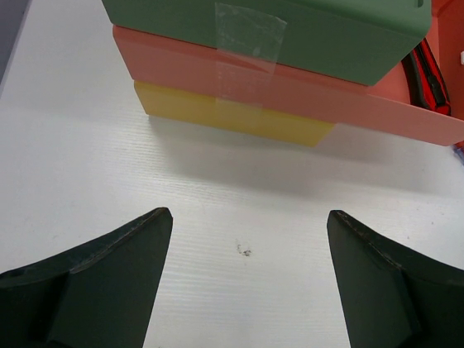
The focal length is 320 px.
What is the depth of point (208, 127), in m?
0.373
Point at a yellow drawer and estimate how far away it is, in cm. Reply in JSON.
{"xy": [232, 116], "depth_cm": 33.4}
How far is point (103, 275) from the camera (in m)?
0.087
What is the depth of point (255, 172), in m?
0.370
